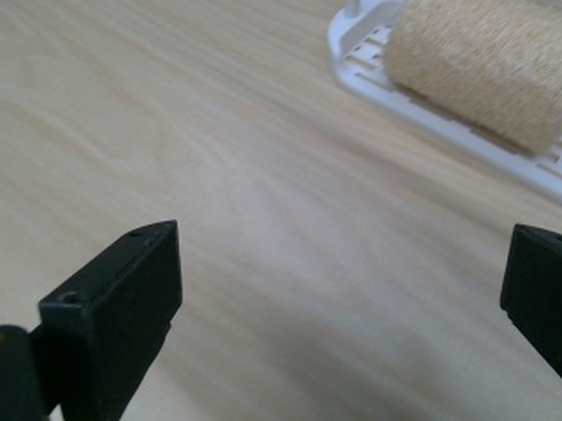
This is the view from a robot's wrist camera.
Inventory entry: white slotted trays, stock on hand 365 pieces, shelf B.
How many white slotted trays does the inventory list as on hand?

365 pieces

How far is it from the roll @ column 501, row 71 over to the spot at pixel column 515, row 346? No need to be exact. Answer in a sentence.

Taking depth into account, the roll @ column 501, row 71 and the spot at pixel column 515, row 346 are 10 cm apart.

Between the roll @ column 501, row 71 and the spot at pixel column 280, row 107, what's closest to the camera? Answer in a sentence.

The nearer to the camera, of the roll @ column 501, row 71 and the spot at pixel column 280, row 107, is the roll @ column 501, row 71.

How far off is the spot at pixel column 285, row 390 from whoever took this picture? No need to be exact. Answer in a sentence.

By my estimate, the spot at pixel column 285, row 390 is 12 cm from the camera.

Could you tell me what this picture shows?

A tan, rough-textured cylinder rests on a white slotted tray on a pale wood-grain surface, with black gripper fingers at the photo's edges.

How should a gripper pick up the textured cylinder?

Grip it gently around its sides, so it isn't crushed, and lift it straight up.

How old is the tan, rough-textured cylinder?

The photo can't show its age.

